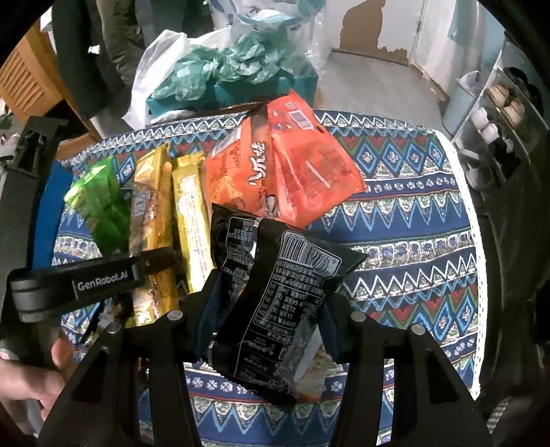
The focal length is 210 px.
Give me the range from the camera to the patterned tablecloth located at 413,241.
19.0 cm
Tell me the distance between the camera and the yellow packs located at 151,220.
16.8 cm
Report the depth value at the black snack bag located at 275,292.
9.4 cm
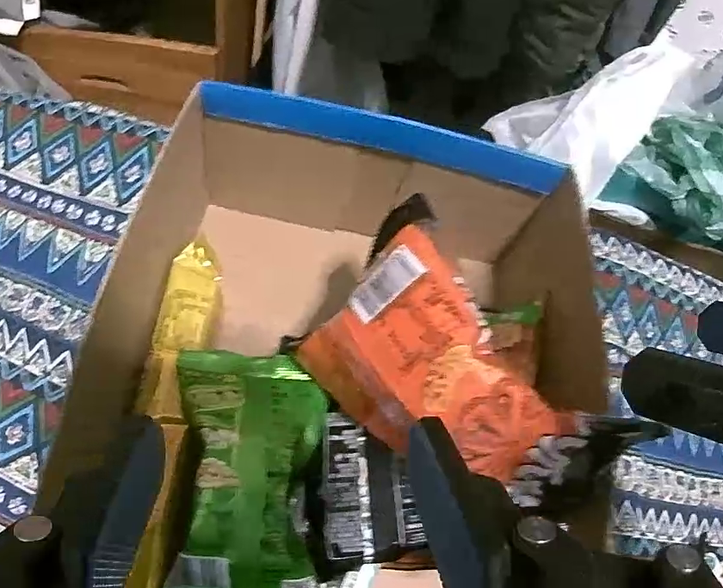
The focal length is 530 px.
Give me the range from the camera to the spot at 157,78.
70.2 cm
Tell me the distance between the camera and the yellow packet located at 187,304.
27.8 cm
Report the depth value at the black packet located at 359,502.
23.5 cm
